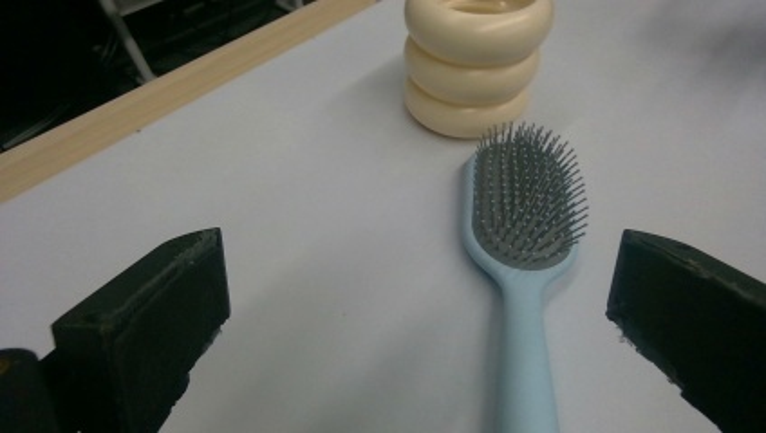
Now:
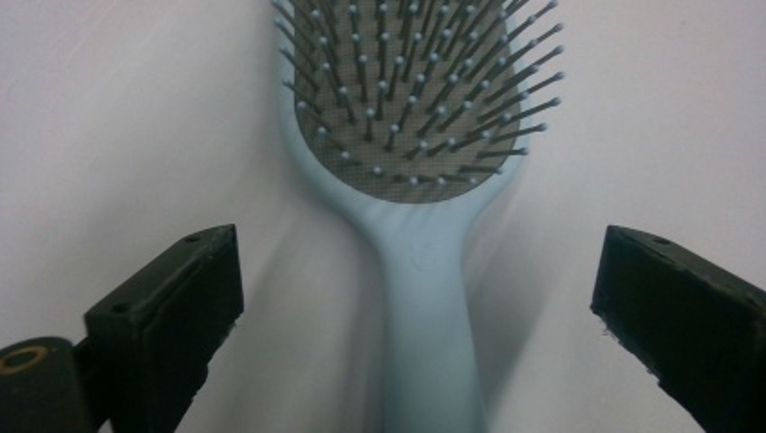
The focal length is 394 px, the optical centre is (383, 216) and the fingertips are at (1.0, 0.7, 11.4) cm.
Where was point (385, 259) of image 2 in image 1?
[505, 292]
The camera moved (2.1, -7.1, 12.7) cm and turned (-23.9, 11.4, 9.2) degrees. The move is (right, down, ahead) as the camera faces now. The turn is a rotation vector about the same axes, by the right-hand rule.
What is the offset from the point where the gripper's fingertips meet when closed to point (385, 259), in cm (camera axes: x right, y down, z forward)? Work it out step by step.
Match in image 1: (505, 292)
Lens distortion: small
Without the rotation = (505, 292) rotated by (23.9, -11.4, -9.2) degrees = (421, 112)
Shift in y = 112 - 259 = -147 px
Pixels from centre = 112 - 216 = -104 px
Depth = (focal length * move down - pixels from centre * move ahead) / shift = (394 * (-7.1) - (-104) * 12.7) / (-147) = (-2797.4 - (-1320.8)) / (-147) = -1476.6 / (-147) = 10.0 cm
Right of the camera = (x - centre x) * depth / focal length = (385 - 383) * 10.0 / 394 = 0.1 cm
Down from the camera = (y - centre y) * depth / focal length = (259 - 216) * 10.0 / 394 = 1.1 cm
Offset = (right, down, depth) - fingertips = (0.1, 1.1, 10.0) - (1.0, 0.7, 11.4) = (-0.9, 0.4, -1.4) cm
Would closing now pinch that exact spot? yes
